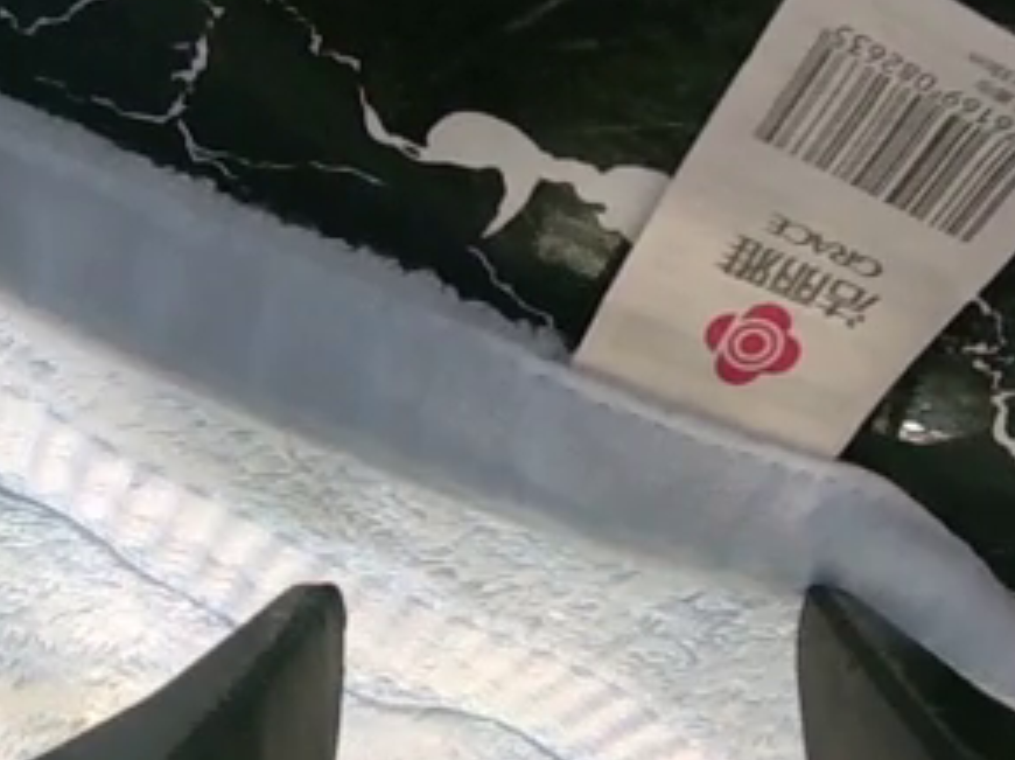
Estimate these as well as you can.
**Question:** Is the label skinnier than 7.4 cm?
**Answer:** Yep

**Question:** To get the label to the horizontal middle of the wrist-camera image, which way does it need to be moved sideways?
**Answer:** Left

